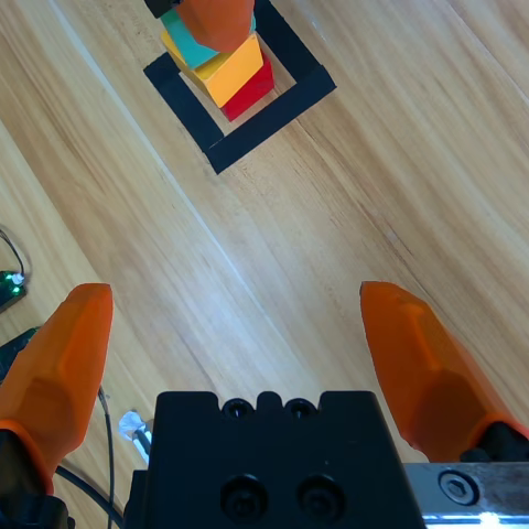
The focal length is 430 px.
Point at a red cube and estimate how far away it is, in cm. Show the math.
Pixel: (260, 83)
Edge pixels: (230, 121), (271, 66)
Apparent size = √((271 − 230)² + (121 − 66)²) = 69 px
Physical size ≈ 4.6 cm
Depth = focal length × physical size / apparent size = 430 × 4.6 / 69 = 28.7 cm
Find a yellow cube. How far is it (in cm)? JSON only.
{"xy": [226, 72], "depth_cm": 24.1}
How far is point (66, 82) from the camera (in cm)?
34.0
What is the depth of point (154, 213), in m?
0.32
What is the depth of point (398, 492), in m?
0.06
